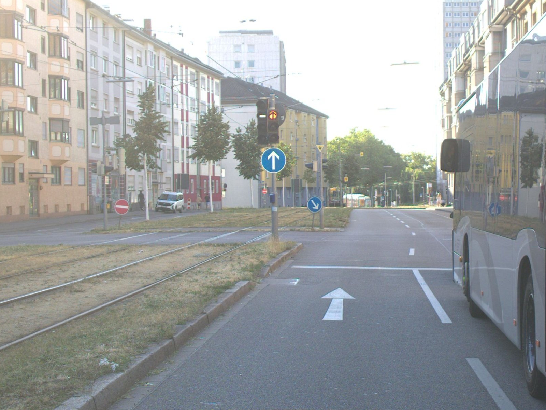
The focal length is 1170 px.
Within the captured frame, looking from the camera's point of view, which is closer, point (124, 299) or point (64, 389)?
point (64, 389)

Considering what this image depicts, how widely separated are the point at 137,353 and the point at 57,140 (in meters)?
67.9

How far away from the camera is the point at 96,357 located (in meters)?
9.69

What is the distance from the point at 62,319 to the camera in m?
13.9

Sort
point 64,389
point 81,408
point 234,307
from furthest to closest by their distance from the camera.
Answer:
point 234,307 → point 64,389 → point 81,408

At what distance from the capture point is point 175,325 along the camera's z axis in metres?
12.1

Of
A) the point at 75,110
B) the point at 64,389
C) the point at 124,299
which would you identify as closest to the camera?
the point at 64,389

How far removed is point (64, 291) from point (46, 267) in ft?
18.8

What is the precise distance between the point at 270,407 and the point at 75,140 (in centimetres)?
7053

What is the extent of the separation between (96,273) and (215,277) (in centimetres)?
304

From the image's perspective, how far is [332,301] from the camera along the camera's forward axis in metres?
16.5

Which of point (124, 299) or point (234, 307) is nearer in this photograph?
point (234, 307)

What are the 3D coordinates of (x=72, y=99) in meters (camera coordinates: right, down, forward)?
(-13.26, -6.88, 77.21)

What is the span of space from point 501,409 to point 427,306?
7.78 metres

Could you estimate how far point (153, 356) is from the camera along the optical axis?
32.5ft

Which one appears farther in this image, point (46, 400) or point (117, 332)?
point (117, 332)

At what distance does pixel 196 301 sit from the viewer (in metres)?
14.8

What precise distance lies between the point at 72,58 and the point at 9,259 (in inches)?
2086

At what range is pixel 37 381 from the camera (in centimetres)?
867

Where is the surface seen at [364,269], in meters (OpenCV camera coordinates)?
(1.87, 1.29, 23.76)

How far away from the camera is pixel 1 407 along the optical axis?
7755mm

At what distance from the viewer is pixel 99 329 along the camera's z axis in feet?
40.4

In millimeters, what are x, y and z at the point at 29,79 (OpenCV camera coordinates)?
(-14047, -7210, 67609)
